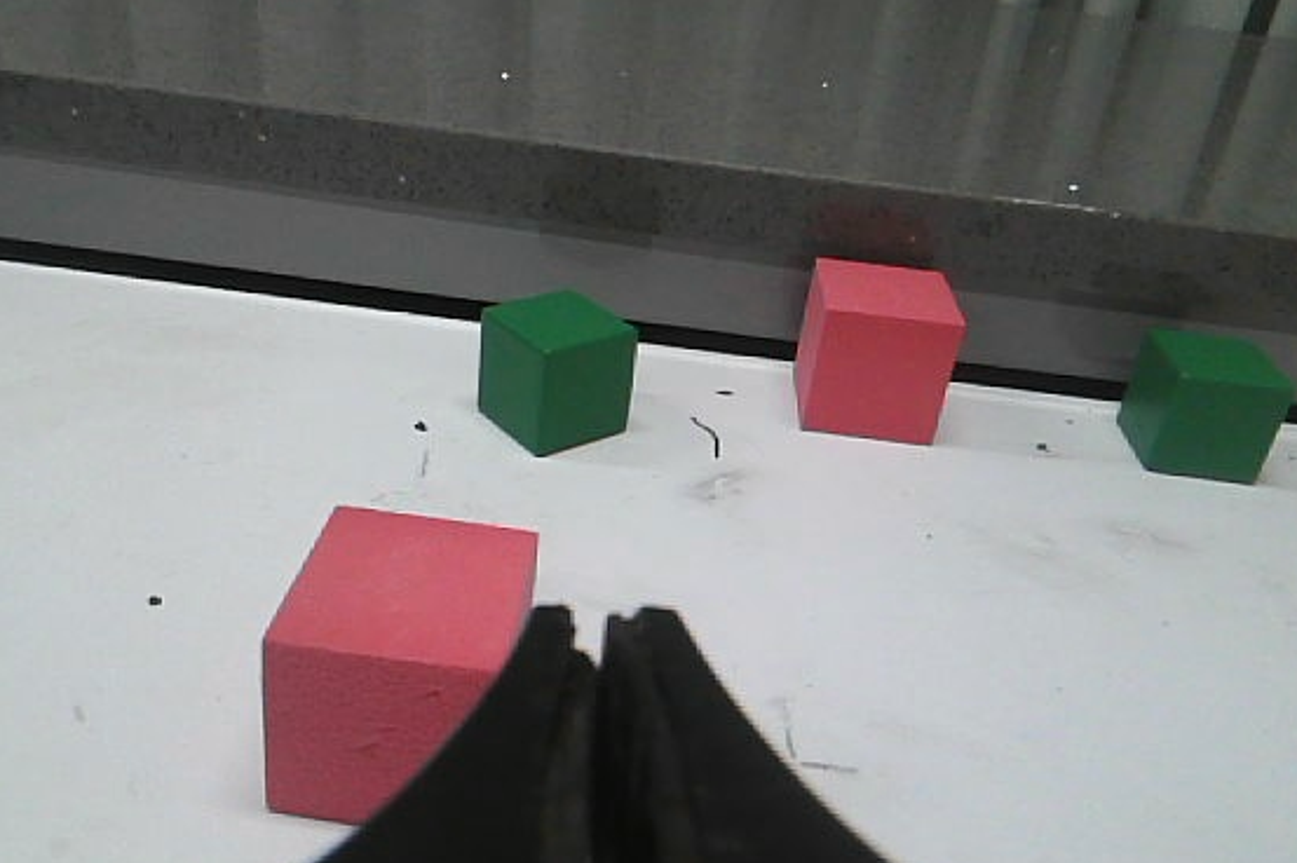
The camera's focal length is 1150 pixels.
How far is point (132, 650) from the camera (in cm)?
35.4
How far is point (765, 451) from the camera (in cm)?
49.9
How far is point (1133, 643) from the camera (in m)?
0.41
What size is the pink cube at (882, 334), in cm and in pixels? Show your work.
True size ≈ 8.0 cm
Endpoints: (869, 434), (891, 265)
Size in the image = √((891 - 869)² + (434 - 265)²) = 170 px
